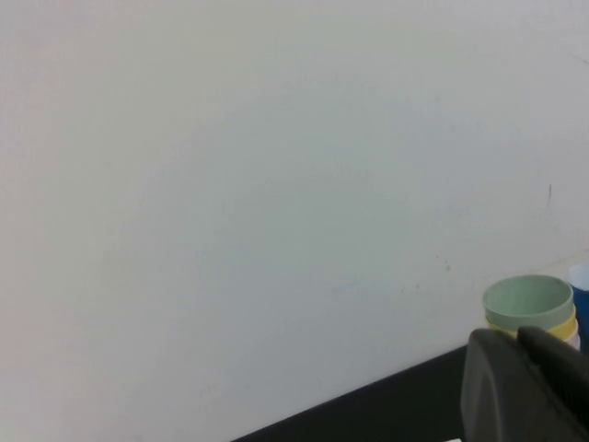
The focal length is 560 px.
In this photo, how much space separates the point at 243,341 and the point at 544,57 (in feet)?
1.555

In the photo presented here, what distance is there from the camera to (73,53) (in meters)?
0.529

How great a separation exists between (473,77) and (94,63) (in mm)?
401

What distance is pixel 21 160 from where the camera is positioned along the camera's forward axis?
1.784 feet

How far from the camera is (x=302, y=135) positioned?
23.69 inches

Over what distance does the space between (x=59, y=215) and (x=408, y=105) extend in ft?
1.265

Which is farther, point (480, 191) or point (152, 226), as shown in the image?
point (480, 191)

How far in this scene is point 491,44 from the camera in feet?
2.048

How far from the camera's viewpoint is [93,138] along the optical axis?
553mm

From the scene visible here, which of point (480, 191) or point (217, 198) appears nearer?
point (217, 198)

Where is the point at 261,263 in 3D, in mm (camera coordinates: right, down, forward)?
(-39, 42, 630)

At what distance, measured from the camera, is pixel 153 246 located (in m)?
0.596

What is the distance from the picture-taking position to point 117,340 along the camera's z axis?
2.017 feet

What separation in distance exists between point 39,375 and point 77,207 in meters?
0.191

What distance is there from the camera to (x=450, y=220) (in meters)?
0.672

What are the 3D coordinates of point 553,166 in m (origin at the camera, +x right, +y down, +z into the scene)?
(0.311, -0.073, 0.684)

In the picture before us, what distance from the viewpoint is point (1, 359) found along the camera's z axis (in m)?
0.591

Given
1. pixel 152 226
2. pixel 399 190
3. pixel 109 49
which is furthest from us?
pixel 399 190

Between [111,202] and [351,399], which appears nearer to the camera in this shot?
[111,202]

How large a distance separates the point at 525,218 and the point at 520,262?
58 millimetres

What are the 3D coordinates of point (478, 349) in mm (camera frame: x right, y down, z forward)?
(35, 24, 109)

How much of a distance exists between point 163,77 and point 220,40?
67 millimetres

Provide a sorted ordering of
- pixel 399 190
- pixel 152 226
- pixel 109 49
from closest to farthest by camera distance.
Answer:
pixel 109 49 → pixel 152 226 → pixel 399 190
